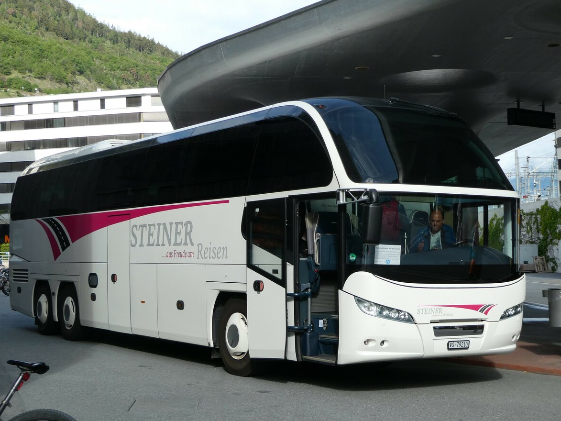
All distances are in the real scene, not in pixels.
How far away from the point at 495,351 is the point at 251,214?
358 centimetres

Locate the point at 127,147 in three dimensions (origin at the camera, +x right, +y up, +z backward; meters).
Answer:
(-2.82, 1.17, -13.84)

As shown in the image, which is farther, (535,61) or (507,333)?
(535,61)

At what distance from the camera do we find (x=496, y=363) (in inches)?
431

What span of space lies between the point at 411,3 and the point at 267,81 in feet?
17.0

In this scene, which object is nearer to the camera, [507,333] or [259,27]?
[507,333]

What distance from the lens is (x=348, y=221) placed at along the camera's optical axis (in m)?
8.70

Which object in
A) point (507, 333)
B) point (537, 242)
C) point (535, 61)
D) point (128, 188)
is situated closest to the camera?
point (507, 333)

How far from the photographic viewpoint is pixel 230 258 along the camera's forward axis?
10.6 m

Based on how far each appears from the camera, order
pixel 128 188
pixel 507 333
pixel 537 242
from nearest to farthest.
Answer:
pixel 507 333, pixel 128 188, pixel 537 242

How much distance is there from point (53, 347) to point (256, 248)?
6.08m

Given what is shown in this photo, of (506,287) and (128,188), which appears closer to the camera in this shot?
(506,287)

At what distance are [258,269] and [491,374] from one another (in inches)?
141

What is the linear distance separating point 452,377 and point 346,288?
8.37 ft

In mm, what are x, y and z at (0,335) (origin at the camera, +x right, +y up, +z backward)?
(-6017, -2690, -16103)

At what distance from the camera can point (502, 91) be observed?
18929mm

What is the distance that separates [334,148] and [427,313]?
2.22 metres

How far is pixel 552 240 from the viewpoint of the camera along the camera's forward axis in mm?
48472

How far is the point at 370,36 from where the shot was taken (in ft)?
47.0

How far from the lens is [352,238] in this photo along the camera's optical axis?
8.69 meters

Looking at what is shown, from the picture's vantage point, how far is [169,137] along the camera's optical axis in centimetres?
1253

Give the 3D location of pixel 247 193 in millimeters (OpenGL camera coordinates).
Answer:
(-453, 227, -10274)

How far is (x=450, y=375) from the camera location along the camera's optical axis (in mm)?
10356
